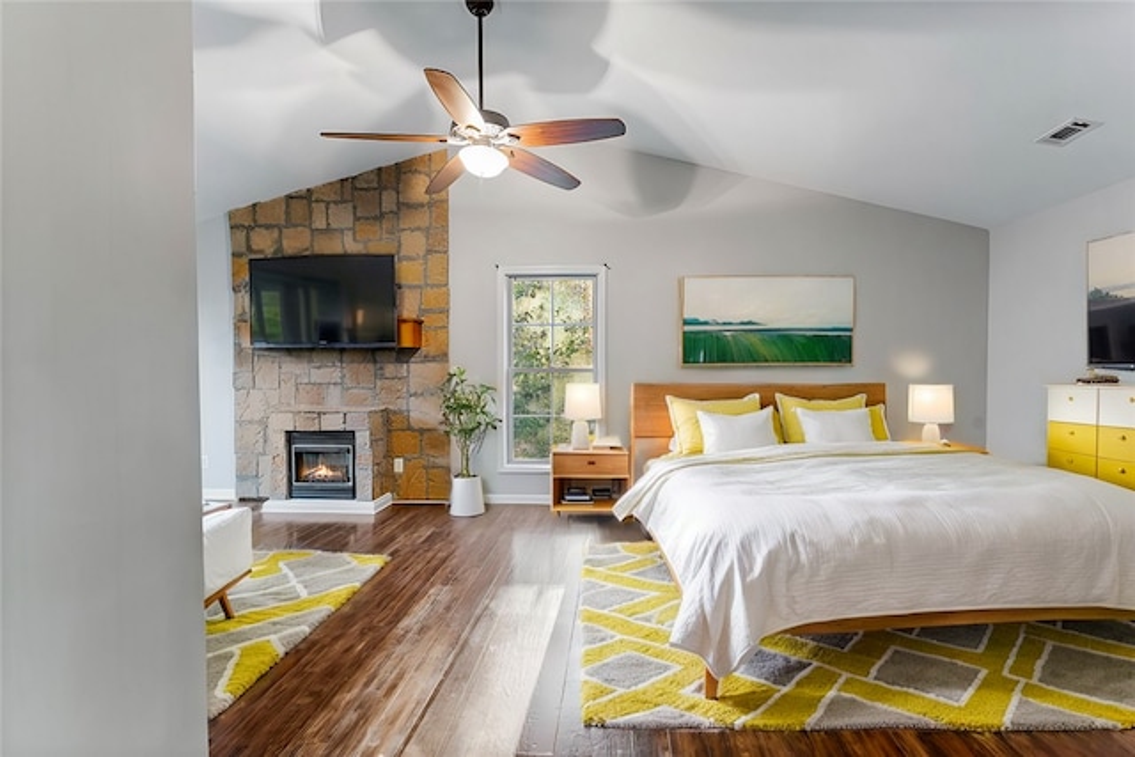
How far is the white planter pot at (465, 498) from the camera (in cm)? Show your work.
Opposite edges: (467, 475), (467, 517)
Physical span ≈ 34.6 cm
Span in pixels = 517 - 475 = 42 px
Focal length ≈ 620 px
Depth = focal length · physical span / span in pixels = 620 · 34.6 / 42 = 510.8 cm
